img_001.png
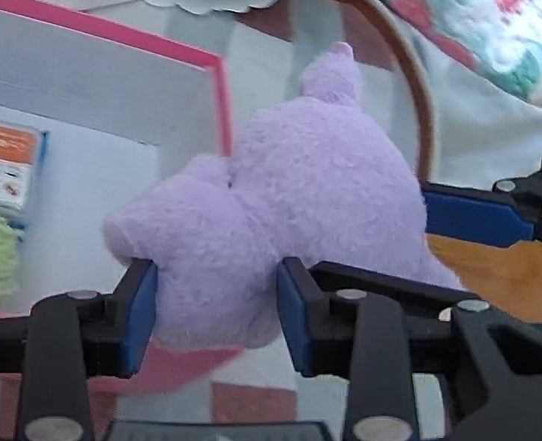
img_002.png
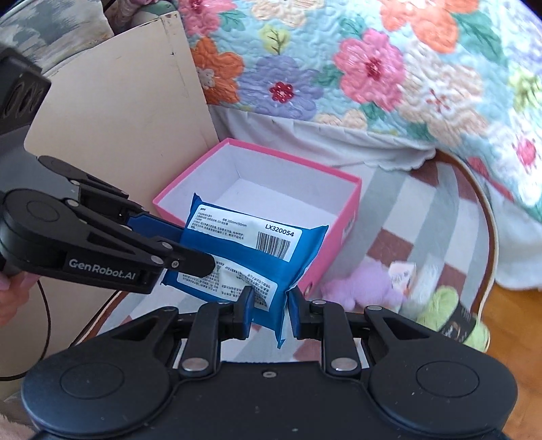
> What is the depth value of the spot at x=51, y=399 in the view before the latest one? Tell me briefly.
Somewhere near 0.067 m.
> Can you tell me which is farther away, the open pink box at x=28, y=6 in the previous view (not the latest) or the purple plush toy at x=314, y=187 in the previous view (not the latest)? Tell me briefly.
That would be the open pink box.
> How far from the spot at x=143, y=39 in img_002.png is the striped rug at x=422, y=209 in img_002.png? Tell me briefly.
They're about 0.572 m apart.
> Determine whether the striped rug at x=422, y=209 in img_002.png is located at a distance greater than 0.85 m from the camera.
nope
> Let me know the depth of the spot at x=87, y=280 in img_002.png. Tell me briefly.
Estimated at 0.083 m.
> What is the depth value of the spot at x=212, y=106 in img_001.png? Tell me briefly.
About 0.360 m.
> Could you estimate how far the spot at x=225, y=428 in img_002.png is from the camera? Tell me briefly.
0.038 m from the camera.
